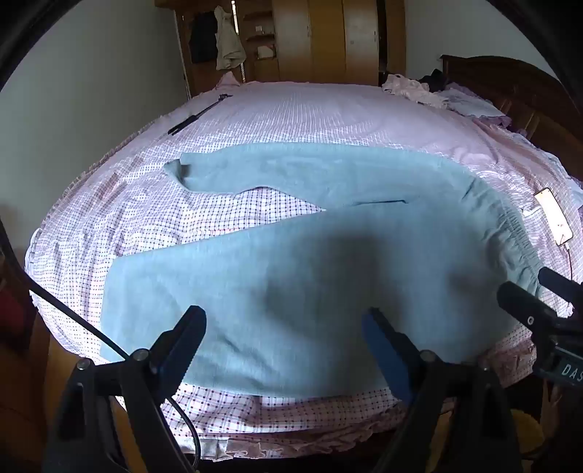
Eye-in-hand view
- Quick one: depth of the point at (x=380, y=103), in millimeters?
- Close to 710 millimeters.
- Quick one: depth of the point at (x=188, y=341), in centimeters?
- I'd say 9 centimeters.
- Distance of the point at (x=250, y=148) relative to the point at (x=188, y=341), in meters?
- Estimated: 0.39 meters.
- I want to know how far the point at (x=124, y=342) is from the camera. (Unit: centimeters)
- About 18 centimeters.
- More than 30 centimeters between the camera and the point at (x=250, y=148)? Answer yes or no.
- Yes.
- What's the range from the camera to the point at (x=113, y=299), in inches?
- The camera is 8 inches from the point at (x=113, y=299).
